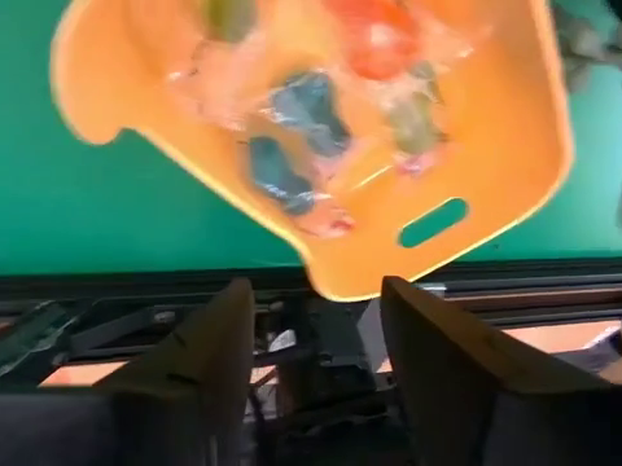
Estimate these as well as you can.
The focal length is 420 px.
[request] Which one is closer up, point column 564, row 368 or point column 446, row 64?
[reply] point column 564, row 368
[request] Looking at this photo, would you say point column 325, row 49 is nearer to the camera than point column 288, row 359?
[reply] yes
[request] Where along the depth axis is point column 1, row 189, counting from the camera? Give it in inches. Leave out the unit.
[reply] 7
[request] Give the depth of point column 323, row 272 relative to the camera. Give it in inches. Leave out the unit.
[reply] 7
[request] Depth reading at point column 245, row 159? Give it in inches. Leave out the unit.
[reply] 6
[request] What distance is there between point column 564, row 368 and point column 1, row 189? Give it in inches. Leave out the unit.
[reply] 8
